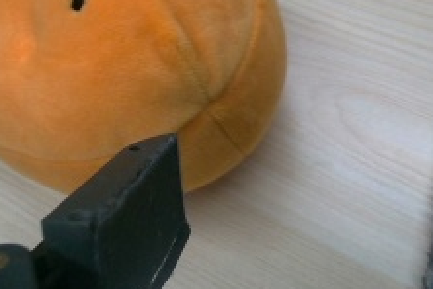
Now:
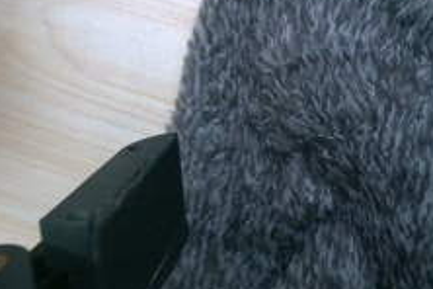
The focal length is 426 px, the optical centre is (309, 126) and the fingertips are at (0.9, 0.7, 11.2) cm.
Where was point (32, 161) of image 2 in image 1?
[328, 202]
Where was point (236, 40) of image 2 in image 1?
out of view
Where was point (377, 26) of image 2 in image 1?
out of view
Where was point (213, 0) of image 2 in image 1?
out of view
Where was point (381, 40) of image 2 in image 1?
out of view
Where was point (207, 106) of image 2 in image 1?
out of view
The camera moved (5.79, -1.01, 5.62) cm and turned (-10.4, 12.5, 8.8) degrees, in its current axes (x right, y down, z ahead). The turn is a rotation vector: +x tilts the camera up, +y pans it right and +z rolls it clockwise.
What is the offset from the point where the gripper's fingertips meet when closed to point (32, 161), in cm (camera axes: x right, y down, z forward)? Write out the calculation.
Match in image 1: (328, 202)
Lens distortion: small
With the camera's turn undone = (328, 202) rotated by (10.4, -12.5, -8.8) degrees = (240, 128)
Parallax in x = 240 - 32 = 208 px
Pixels from centre = 240 - 309 = -69 px
Depth = (focal length * move right - pixels from centre * move ahead) / parallax = (426 * 5.79 - (-69) * 5.62) / 208 = (2466.54 - (-387.78)) / 208 = 2854.32 / 208 = 13.7 cm
Right of the camera = (x - centre x) * depth / focal length = (32 - 309) * 13.7 / 426 = -8.9 cm
Down from the camera = (y - centre y) * depth / focal length = (161 - 126) * 13.7 / 426 = 1.1 cm
From the fingertips = (right, down, depth) - fingertips = (-8.9, 1.1, 13.7) - (0.9, 0.7, 11.2) = (-9.8, 0.4, 2.5) cm
If I closed now, would that point be between the fingertips? no
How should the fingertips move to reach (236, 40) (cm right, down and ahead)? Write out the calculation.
Match in image 1: out of view, so can't triangulate
Depth by eye ≈ 14.2 cm
Right of the camera = (x - centre x) * depth / focal length = (236 - 309) * 14.2 / 426 = -2.4 cm
Down from the camera = (y - centre y) * depth / focal length = (40 - 126) * 14.2 / 426 = -2.9 cm
From the fingertips = (right, down, depth) - fingertips = (-2.4, -2.9, 14.2) - (0.9, 0.7, 11.2) = (-3.3, -3.6, 3.0) cm
If I closed now, would that point be between the fingertips? no
